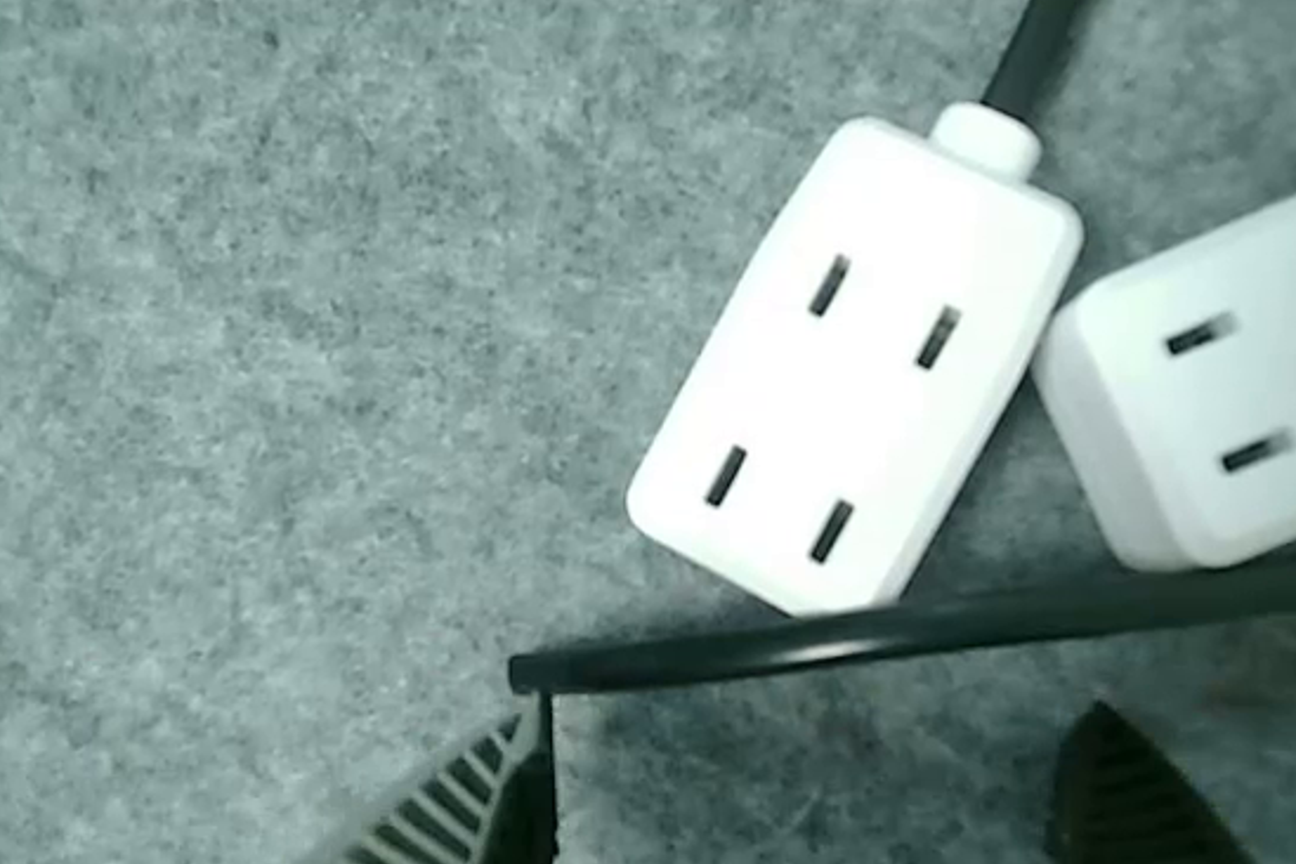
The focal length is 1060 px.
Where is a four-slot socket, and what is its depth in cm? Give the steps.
Position in the image: (853, 367)
Endpoints: (739, 585), (999, 113)
Apparent size = √((999 − 739)² + (585 − 113)²) = 539 px
Real size ≈ 5.6 cm
Depth = focal length × real size ÷ apparent size = 1060 × 5.6 ÷ 539 = 11.0 cm
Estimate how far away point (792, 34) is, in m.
0.13
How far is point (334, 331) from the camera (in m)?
0.14
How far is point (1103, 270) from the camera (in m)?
0.12
